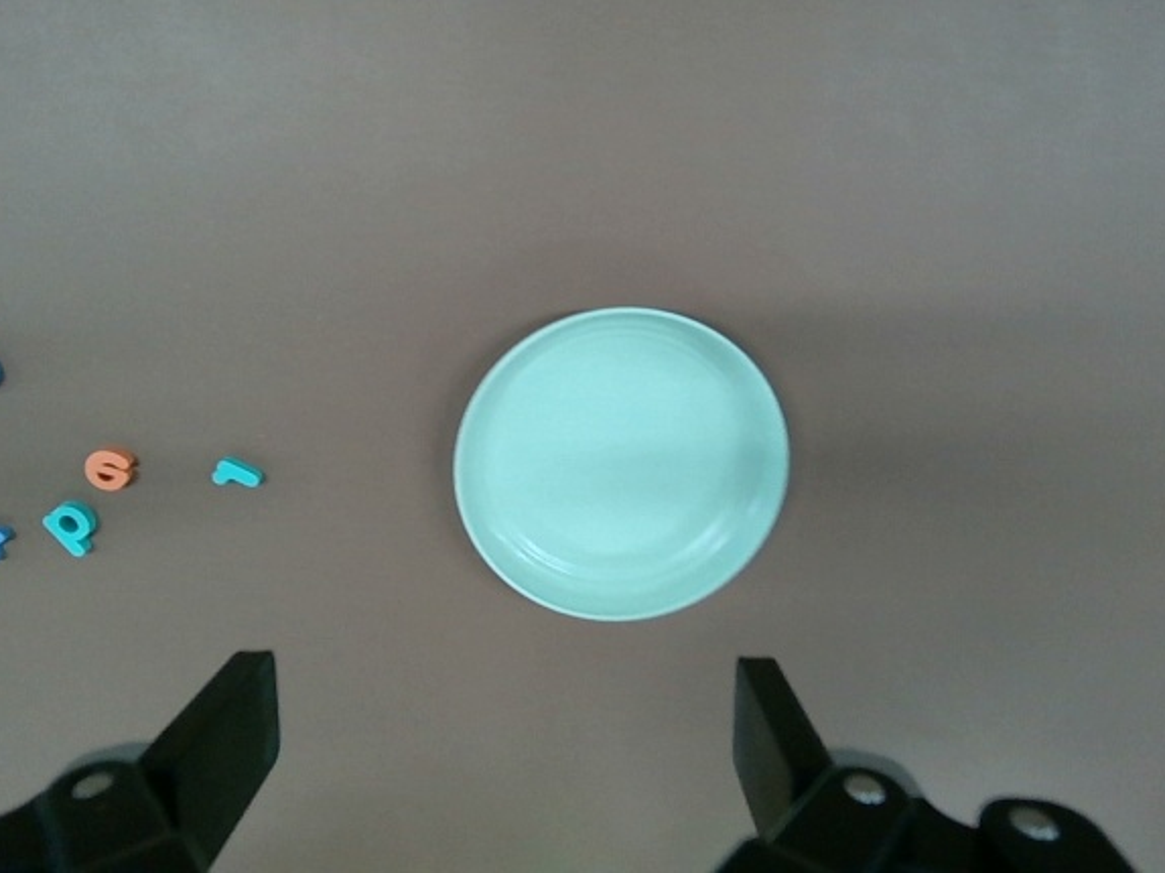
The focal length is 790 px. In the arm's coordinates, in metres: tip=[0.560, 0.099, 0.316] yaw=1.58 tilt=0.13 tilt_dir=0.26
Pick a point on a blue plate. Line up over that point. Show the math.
Blue plate: pixel (626, 445)
Where the gripper would land: (523, 365)
Gap right in the picture ≈ 0.062 m
Gap up in the picture ≈ -0.054 m
Picture right, in the arm's axes = (cos(yaw), sin(yaw)) = (cos(1.58), sin(1.58)) = (-0.009, 1.000)
Picture up, in the arm's axes = (-sin(yaw), cos(yaw)) = (-1.000, -0.009)
Move = gap right × picture right + gap up × picture up = 0.062 × (-0.009, 1.000) + (-0.054) × (-1.000, -0.009) = (0.053, 0.062) m
Goal = tip + move = (0.560, 0.099) + (0.053, 0.062) = (0.613, 0.161) m
Length of the move = √(0.053² + 0.062²) = 0.082 m
Lined up before the move (within 0.02 m)? 0.082 ≥ 0.02, so no
